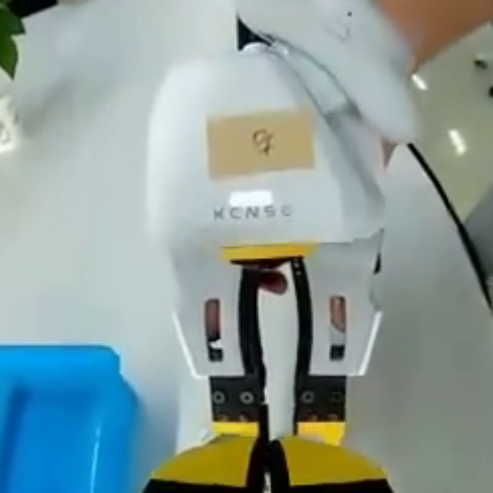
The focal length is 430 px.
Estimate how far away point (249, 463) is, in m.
0.09
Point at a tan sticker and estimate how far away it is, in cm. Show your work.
Location: (259, 142)
Edges: (208, 148), (315, 137)
Size in pixels = √((315 - 208)² + (148 - 137)²) = 108 px
Physical size ≈ 2.5 cm
Distance = focal length × physical size / size in pixels = 430 × 2.5 / 108 = 10.0 cm
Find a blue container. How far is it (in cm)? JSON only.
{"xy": [39, 435], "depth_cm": 24.1}
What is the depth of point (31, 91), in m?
0.68
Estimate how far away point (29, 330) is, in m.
0.31
